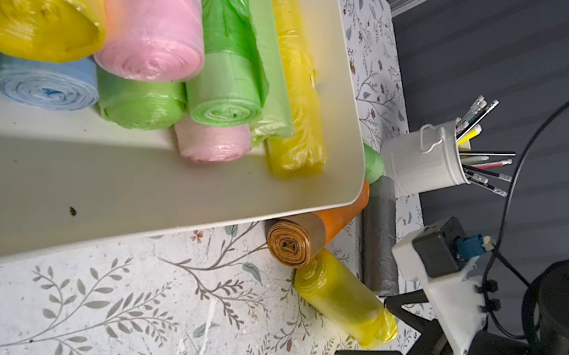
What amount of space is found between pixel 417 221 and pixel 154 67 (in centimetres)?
58.1

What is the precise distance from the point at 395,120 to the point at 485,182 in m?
0.211

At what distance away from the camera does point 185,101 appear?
230 millimetres

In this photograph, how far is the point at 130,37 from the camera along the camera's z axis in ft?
0.563

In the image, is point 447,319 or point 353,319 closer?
point 447,319

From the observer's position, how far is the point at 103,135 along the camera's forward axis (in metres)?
0.235

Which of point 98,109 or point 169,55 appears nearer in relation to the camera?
point 169,55

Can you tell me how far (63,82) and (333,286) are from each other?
0.248 meters

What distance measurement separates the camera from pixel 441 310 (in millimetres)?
233

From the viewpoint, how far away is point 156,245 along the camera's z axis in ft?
0.807

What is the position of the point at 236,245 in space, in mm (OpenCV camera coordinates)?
(-38, 53, 301)

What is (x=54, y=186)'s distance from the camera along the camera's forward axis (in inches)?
8.12

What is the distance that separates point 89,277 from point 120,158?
0.070 metres

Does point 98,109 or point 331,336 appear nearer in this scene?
point 98,109

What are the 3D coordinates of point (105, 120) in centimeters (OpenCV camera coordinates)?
(-10.6, -3.0, 23.7)

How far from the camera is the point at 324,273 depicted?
327mm

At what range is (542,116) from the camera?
2.012ft

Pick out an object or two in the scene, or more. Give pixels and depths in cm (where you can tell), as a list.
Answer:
- grey roll (379, 237): 45.3 cm
- cream storage box (11, 187): 19.1 cm
- orange roll (338, 217)
